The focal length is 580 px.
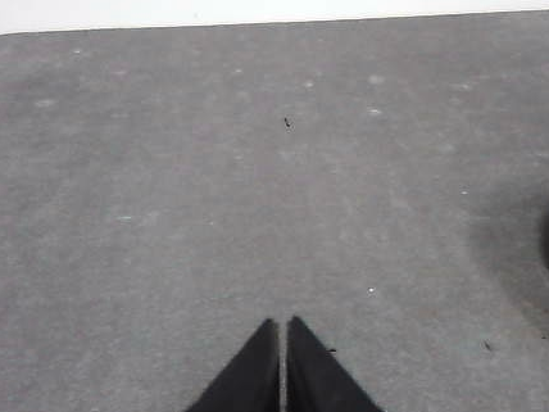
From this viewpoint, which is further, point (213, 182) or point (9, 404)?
point (213, 182)

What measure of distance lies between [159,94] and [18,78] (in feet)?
0.497

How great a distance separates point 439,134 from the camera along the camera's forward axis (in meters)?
0.447

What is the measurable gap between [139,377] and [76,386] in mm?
27

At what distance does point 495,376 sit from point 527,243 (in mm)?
105

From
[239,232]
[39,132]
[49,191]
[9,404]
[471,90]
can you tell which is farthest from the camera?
[471,90]

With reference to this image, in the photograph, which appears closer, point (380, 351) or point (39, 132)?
point (380, 351)

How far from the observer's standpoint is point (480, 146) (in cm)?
42.8

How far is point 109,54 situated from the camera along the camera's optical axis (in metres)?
0.618

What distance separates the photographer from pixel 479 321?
0.285m

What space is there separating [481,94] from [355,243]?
0.243 metres

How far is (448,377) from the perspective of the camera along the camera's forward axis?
0.847ft

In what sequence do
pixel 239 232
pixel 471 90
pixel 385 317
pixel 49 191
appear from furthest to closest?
pixel 471 90 → pixel 49 191 → pixel 239 232 → pixel 385 317

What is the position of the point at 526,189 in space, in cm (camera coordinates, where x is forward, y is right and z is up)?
(38.0, 16.5, 1.1)

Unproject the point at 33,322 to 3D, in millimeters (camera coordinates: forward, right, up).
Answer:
(294, -119, -58)

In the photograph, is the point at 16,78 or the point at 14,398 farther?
the point at 16,78

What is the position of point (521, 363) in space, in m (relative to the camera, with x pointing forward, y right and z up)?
(0.263, 0.111, -0.071)

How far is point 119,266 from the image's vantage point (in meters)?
0.327

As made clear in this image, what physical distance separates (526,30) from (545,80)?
0.145m

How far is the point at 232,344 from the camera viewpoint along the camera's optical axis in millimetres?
278

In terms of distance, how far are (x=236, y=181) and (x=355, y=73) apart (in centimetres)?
21.6

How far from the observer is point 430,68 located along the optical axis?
559 mm

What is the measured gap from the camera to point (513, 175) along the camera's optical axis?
15.51 inches
